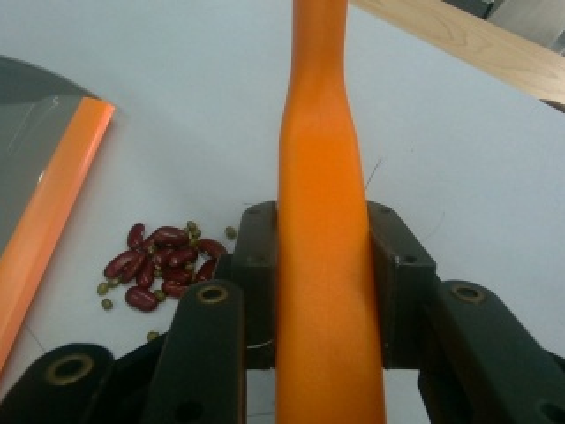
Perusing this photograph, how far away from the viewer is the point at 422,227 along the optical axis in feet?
0.642

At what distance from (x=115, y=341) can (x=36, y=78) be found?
0.579 ft

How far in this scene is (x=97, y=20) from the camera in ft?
0.891

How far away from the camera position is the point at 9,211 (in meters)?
0.188

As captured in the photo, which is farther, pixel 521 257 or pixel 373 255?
pixel 521 257

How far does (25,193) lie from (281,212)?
0.163 metres

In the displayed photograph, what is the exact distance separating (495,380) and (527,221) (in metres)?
0.181

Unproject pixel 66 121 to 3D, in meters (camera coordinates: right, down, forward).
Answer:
(-0.125, -0.053, 0.220)

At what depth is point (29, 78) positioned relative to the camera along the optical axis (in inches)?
9.21

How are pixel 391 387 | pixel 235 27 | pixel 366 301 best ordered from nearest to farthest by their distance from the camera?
1. pixel 366 301
2. pixel 391 387
3. pixel 235 27

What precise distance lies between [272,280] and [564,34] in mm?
1770

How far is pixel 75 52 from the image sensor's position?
252mm

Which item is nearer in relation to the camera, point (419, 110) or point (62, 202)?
point (62, 202)

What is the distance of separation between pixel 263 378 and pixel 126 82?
195 millimetres

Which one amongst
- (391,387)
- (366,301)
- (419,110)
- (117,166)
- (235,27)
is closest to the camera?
(366,301)

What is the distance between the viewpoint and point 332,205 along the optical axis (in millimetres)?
94

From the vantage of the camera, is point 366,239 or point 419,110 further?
point 419,110

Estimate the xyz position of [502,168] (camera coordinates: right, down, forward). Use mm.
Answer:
(126, -25, 218)

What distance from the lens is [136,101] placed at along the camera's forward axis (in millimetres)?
231

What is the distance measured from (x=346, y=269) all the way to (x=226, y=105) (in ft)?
0.576

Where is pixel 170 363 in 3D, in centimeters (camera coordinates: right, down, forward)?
(-1.6, 2.1, 5.4)

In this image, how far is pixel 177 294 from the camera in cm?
16.8

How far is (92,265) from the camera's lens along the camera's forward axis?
0.175 m
